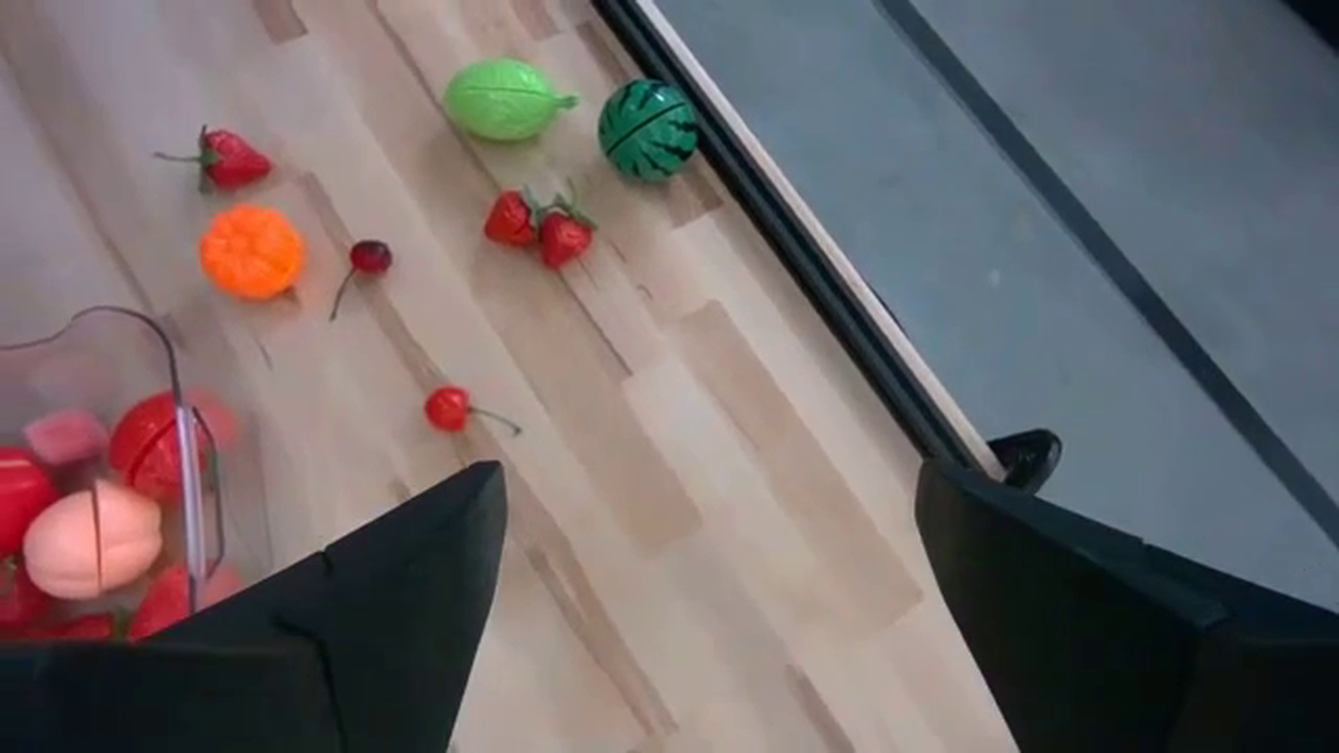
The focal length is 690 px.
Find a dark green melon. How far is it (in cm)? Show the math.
Pixel: (649, 122)
Edges: (613, 95), (683, 165)
Span in pixels = sqrt((683 - 613)^2 + (165 - 95)^2) = 99 px
Real span: about 5.9 cm
Distance from the camera = focal length * real span / span in pixels = 690 * 5.9 / 99 = 41.1 cm
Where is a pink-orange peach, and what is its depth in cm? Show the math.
Pixel: (72, 536)
Edges: (72, 493), (115, 586)
Span in pixels = sqrt((115 - 72)^2 + (586 - 493)^2) = 102 px
Real span: about 4.8 cm
Distance from the camera = focal length * real span / span in pixels = 690 * 4.8 / 102 = 32.5 cm
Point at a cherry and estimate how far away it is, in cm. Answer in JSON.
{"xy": [369, 254], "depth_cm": 40.0}
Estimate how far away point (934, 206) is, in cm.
158.6
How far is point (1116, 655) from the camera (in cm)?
6.8
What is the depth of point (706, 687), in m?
0.378
